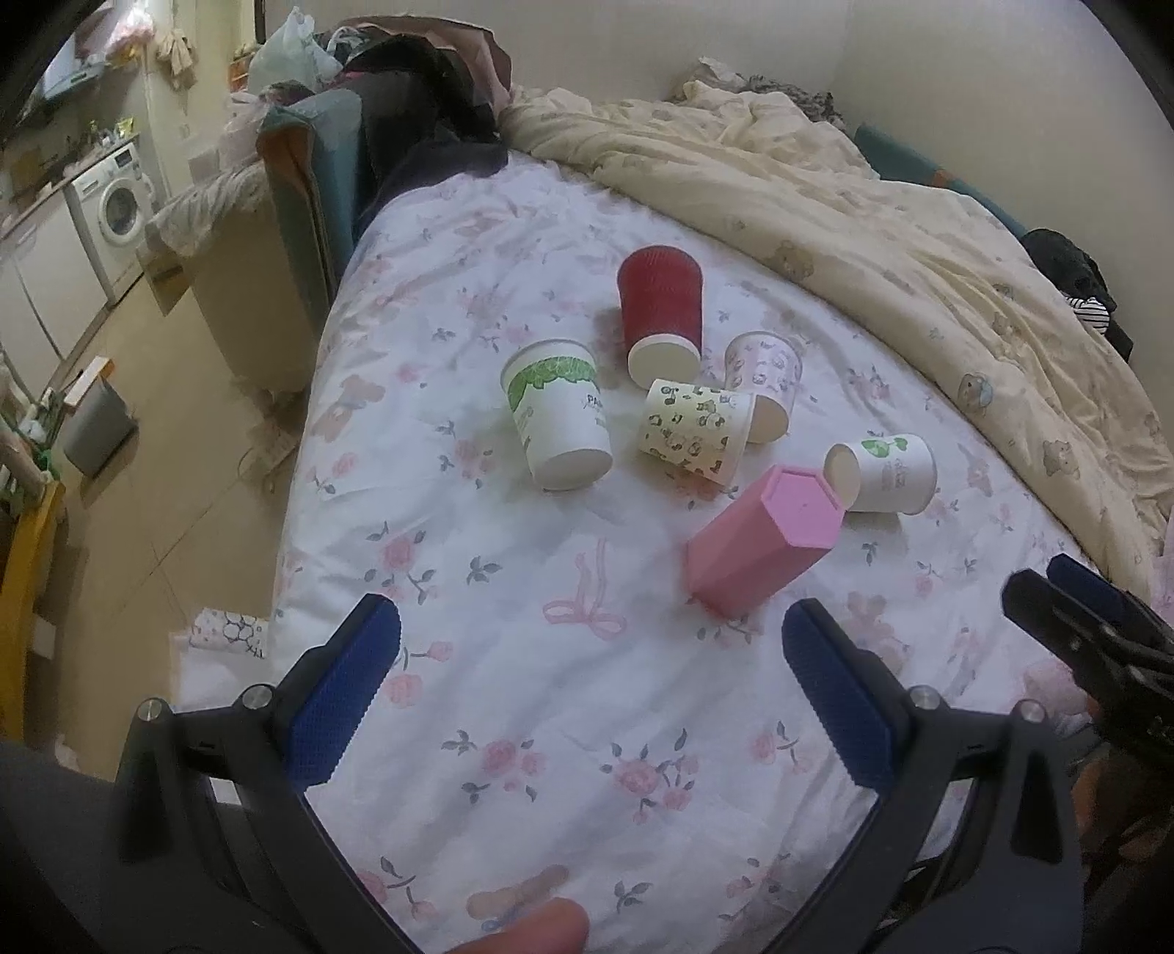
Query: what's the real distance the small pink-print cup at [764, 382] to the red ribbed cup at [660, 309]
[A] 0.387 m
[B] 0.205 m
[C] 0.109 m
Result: C
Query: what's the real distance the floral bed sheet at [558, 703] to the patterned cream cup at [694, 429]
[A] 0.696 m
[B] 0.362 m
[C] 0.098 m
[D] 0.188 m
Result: D
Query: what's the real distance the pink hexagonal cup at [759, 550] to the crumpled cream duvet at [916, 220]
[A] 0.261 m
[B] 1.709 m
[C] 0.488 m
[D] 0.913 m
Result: D
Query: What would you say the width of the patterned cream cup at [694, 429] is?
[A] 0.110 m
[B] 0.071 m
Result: B
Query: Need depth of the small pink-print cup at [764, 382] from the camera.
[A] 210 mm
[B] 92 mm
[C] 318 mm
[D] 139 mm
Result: C
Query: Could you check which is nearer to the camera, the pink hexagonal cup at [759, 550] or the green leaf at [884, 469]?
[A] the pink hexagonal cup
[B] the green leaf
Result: A
